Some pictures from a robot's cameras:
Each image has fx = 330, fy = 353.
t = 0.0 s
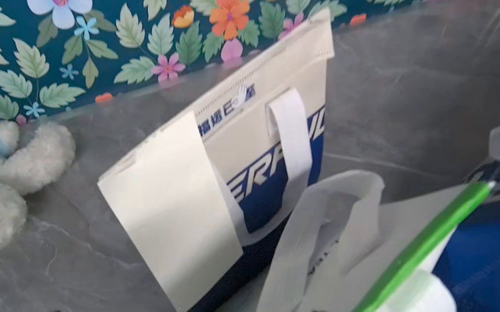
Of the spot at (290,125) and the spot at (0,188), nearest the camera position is the spot at (290,125).
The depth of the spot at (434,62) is 0.612 metres.
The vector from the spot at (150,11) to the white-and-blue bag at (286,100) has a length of 0.339 metres.
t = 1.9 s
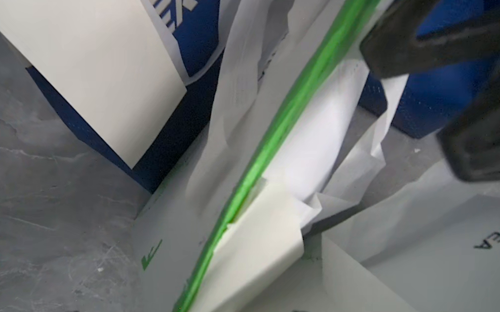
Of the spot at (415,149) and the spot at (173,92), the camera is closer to the spot at (173,92).
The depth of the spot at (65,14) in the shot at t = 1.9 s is 0.155 metres.
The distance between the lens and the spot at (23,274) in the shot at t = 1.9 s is 0.323 metres.
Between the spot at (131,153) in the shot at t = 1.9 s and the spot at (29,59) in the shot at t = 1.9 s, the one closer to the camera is the spot at (29,59) in the shot at t = 1.9 s.
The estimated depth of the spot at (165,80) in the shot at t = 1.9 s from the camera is 0.238 metres.
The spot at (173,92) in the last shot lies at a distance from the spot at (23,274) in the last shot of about 0.257 metres.
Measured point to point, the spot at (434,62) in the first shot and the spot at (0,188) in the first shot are 0.673 metres apart.
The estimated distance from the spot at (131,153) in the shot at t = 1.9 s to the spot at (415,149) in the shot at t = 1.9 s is 0.311 metres.
